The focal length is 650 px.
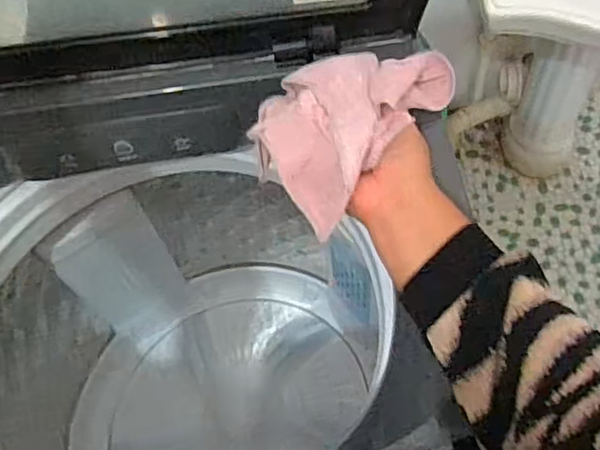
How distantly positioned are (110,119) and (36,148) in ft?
0.224

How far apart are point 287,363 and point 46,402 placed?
333 millimetres

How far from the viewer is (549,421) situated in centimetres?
36.2

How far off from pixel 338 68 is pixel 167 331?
27.87 inches

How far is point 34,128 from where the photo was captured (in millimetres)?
632

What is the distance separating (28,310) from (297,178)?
532 mm

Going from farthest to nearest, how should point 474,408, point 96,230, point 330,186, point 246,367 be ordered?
point 246,367 → point 96,230 → point 330,186 → point 474,408

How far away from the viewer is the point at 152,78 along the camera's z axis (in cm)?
62.2

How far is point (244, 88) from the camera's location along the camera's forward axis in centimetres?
61.9

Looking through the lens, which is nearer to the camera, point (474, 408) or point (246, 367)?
point (474, 408)

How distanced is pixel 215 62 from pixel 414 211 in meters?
0.270

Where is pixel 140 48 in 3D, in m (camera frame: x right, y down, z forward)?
(-0.139, -0.160, 0.608)

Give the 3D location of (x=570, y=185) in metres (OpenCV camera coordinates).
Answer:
(0.679, -0.098, 1.542)

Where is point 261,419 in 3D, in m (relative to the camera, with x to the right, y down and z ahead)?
(-0.048, 0.288, 1.044)

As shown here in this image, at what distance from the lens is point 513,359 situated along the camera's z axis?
37.9 cm

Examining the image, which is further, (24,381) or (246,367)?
(246,367)

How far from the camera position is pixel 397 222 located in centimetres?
43.8

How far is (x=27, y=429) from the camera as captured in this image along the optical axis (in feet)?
3.147

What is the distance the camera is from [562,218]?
59.51 inches

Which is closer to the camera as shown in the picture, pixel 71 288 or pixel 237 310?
pixel 71 288

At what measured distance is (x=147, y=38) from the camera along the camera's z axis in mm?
603

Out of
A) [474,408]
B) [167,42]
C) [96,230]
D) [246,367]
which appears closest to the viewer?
[474,408]

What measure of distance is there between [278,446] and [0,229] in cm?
52.7
